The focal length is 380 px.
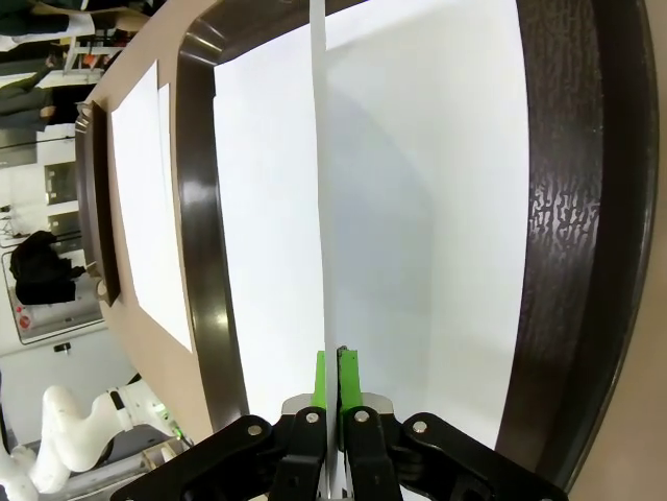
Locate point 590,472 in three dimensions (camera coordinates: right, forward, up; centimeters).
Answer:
(10.9, 11.7, -9.1)

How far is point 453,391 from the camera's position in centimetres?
15.4

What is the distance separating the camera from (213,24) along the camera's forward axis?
21.4 centimetres

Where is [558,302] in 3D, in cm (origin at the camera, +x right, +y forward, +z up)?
(7.7, 11.5, -1.4)

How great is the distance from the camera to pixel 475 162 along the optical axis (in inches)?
5.05

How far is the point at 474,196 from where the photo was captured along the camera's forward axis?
5.19 inches

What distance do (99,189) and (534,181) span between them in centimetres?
67.0

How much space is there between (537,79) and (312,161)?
11.8 centimetres

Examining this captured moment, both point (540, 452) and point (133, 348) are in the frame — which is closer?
point (540, 452)

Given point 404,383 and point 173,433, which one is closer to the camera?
point 404,383

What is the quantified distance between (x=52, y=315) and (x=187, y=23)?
15.288 ft

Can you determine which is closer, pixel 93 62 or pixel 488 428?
pixel 488 428

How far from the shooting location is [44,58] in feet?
8.453

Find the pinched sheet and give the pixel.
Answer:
(317,157)

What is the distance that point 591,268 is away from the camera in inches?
4.10

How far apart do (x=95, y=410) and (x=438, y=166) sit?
995 millimetres

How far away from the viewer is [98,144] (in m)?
0.544

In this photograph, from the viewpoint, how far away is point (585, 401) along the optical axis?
4.27 inches
